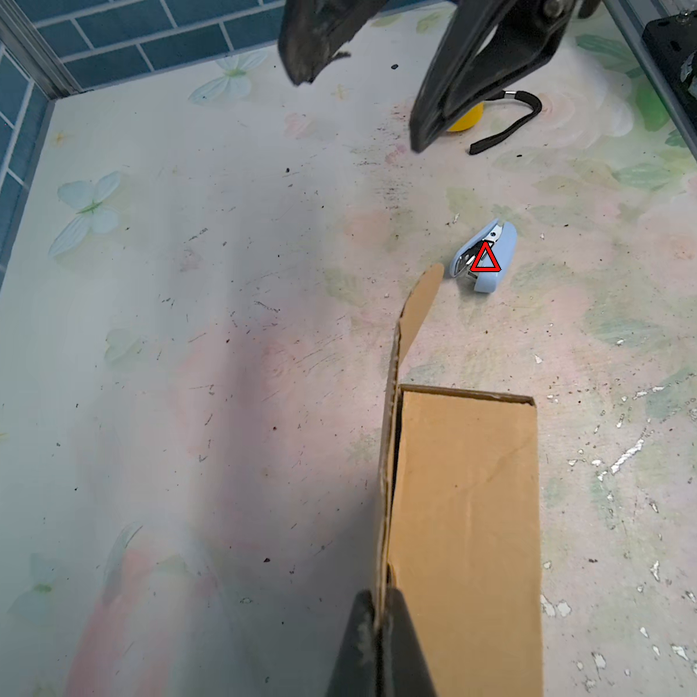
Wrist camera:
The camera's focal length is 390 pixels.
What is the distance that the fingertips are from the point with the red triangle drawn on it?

11.2 inches

